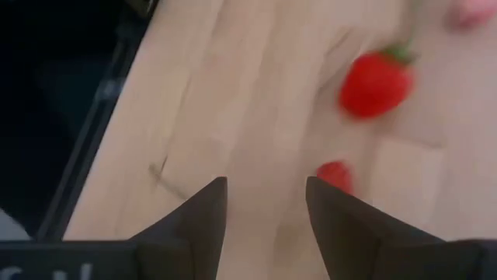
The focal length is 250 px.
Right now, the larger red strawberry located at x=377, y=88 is ten centimetres from the gripper tips.
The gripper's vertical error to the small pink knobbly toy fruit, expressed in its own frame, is eight centimetres up.
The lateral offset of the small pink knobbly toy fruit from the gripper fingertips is fourteen centimetres to the right.
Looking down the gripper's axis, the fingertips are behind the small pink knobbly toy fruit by nine centimetres.
